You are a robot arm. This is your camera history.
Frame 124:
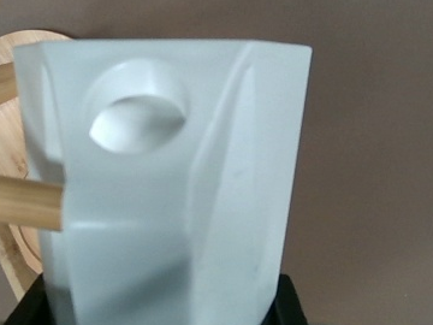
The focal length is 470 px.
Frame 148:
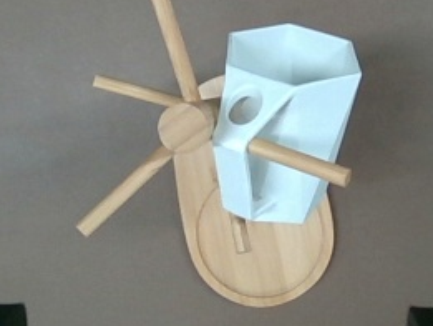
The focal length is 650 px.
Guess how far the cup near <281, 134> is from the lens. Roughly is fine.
I'd estimate 36 cm.

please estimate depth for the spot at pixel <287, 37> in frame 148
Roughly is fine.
Roughly 36 cm from the viewpoint.

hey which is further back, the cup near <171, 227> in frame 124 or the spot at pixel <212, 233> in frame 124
That's the spot at pixel <212, 233> in frame 124.

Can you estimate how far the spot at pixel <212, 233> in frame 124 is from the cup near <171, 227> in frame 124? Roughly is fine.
Estimated: 2 cm.

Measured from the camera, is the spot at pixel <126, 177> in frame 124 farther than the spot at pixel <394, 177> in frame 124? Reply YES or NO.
NO

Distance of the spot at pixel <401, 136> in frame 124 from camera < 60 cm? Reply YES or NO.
YES

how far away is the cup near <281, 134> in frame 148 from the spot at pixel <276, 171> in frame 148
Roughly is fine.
Best guess: 4 cm.

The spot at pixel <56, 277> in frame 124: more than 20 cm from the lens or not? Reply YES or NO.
NO

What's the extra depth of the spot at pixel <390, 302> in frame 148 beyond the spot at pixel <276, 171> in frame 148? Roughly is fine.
About 22 cm further away.

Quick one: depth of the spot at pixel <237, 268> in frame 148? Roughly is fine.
It's about 61 cm away.

